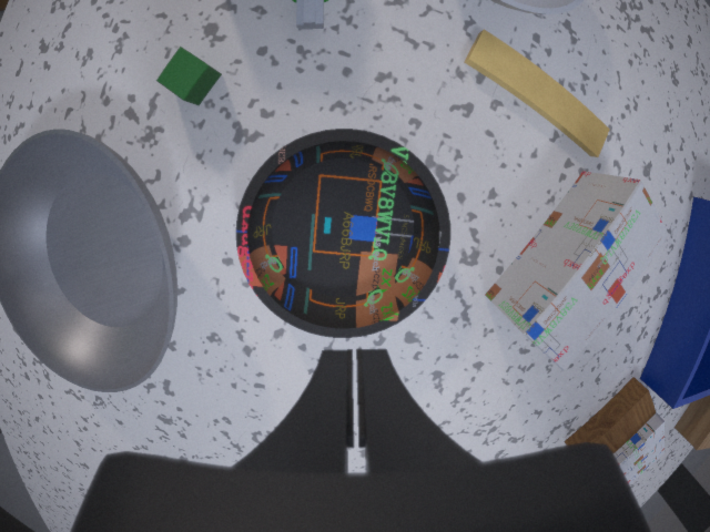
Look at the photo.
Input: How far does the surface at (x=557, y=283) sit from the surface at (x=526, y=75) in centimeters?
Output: 10cm
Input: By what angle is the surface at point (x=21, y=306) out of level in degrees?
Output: 65°
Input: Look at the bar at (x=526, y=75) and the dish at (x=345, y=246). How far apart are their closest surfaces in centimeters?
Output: 6cm
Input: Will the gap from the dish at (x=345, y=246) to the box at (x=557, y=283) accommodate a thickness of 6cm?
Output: nope
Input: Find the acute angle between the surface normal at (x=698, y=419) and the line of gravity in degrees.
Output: 90°
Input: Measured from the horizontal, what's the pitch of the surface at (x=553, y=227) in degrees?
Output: 90°
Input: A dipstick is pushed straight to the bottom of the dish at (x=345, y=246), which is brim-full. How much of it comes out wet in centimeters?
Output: 2cm
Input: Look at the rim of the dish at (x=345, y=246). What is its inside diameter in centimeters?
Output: 8cm
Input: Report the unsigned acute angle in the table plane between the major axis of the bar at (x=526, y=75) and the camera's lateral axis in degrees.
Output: 26°
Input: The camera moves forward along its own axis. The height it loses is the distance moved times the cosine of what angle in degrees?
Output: 18°
